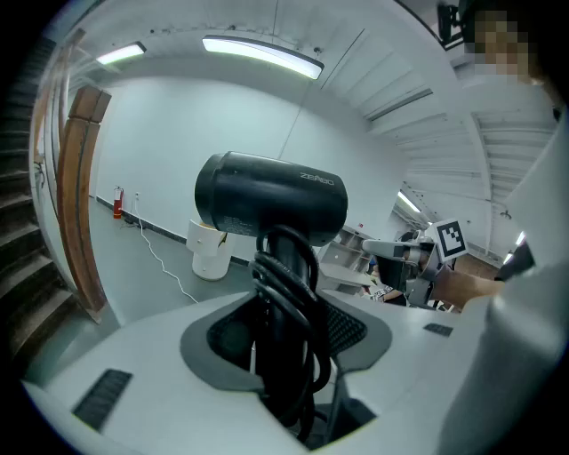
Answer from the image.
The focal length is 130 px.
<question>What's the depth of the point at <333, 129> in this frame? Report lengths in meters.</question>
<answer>~1.41 meters</answer>
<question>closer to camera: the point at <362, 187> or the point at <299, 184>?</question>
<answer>the point at <299, 184></answer>
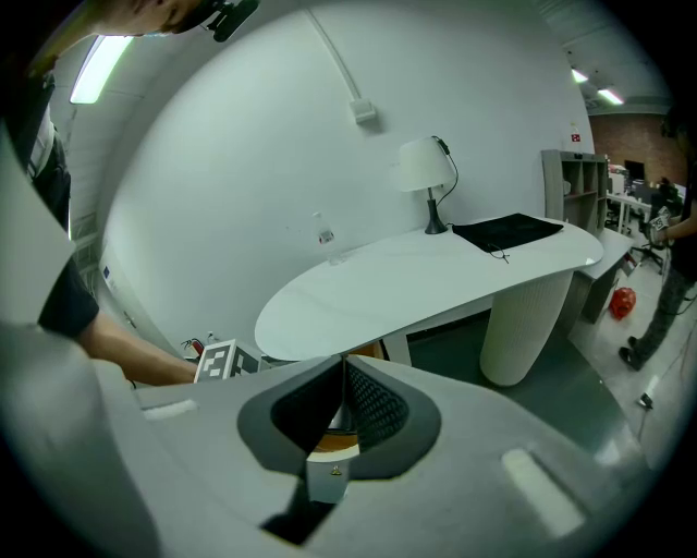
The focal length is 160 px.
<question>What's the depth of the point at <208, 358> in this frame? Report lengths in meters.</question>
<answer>~0.18 meters</answer>
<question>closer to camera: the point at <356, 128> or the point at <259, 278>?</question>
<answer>the point at <356, 128></answer>
